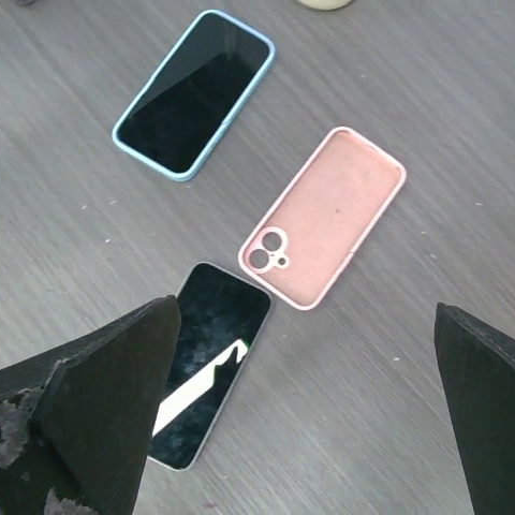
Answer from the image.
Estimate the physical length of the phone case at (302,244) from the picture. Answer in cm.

Somewhere around 15.5 cm.

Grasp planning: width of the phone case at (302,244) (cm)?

Somewhere near 7.6 cm.

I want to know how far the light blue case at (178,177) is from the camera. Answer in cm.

37.6 cm, roughly.

